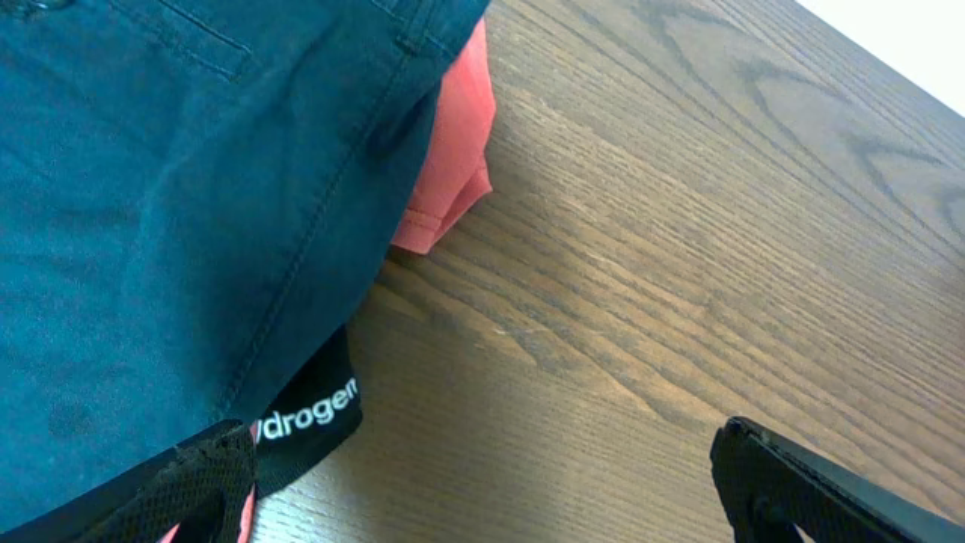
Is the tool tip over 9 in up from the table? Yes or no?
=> No.
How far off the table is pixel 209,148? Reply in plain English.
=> Pixel 209,148 is 1.8 in above the table.
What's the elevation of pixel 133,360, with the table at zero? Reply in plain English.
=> Pixel 133,360 is 1.8 in above the table.
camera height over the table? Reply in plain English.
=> The camera is 8.9 in above the table.
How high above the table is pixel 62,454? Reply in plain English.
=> Pixel 62,454 is 1.6 in above the table.
